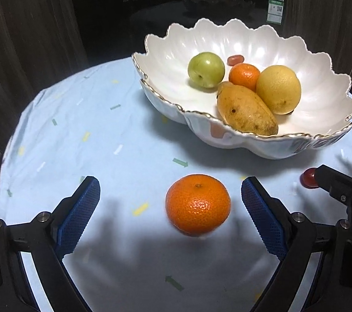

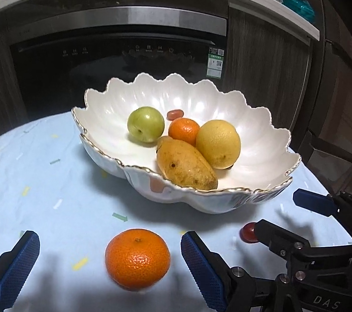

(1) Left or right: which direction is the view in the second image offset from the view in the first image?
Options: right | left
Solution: right
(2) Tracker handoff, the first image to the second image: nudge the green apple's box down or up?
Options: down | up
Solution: down
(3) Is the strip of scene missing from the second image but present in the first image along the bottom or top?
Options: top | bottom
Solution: bottom
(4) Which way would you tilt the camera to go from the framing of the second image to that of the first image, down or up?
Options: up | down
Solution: down
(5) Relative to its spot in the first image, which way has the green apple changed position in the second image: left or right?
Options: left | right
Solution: left
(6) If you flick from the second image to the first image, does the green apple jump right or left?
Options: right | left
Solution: right
